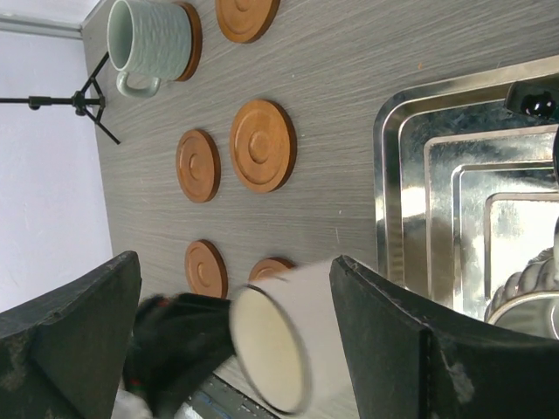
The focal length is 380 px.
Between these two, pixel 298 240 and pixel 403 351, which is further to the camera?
pixel 298 240

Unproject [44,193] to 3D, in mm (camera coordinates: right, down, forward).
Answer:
(-580, -40, 879)

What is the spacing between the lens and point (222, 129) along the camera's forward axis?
0.514 m

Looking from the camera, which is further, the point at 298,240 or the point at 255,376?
the point at 298,240

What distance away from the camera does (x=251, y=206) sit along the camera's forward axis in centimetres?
49.2

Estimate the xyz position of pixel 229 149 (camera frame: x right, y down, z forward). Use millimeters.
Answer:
(-66, -78, 489)

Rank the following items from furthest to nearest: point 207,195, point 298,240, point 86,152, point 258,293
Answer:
1. point 86,152
2. point 207,195
3. point 298,240
4. point 258,293

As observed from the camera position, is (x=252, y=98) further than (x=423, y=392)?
Yes

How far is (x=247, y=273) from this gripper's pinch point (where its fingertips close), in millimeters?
379

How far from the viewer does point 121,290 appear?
0.392ft

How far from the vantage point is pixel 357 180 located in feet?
1.210

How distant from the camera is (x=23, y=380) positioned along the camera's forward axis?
6.4cm

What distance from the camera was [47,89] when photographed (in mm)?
871

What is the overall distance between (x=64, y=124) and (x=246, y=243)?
0.685m

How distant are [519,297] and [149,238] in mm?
662

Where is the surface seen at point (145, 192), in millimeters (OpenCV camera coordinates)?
(-265, -34, 725)

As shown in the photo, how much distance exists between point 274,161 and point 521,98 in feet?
0.863

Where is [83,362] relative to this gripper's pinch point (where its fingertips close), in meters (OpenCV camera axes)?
(-0.032, 0.019, -0.058)

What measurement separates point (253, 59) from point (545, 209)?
0.327m

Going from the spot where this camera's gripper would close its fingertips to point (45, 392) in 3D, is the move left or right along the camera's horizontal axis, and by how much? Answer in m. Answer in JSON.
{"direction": "left", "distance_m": 0.030}

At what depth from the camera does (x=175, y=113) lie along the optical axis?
0.597m

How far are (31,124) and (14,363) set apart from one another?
3.246ft

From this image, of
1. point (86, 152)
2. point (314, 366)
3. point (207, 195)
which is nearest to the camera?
point (314, 366)

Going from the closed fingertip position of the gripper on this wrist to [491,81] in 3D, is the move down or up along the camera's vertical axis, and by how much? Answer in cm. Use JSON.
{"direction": "up", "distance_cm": 10.6}

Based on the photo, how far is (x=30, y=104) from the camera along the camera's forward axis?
71.0 cm

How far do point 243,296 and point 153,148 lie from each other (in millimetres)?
482

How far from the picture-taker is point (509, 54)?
0.268 meters
